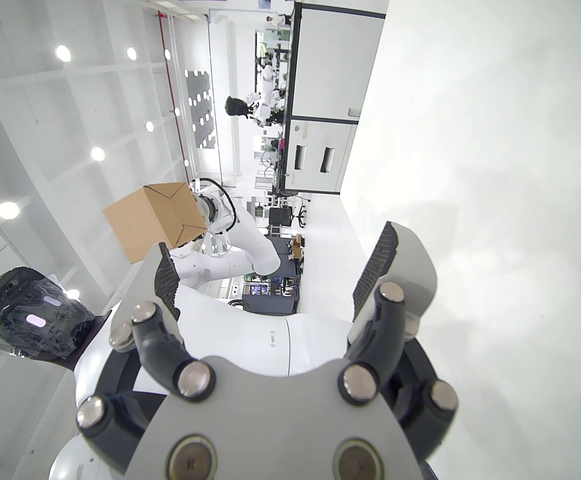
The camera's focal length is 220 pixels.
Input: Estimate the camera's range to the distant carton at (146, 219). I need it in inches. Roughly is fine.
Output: 10
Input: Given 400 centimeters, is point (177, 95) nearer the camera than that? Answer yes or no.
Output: no
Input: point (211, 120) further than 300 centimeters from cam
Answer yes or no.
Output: yes
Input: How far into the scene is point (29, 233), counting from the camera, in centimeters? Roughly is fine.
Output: 307
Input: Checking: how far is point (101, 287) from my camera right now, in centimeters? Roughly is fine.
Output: 420
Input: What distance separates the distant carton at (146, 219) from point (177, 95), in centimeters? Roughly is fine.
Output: 689
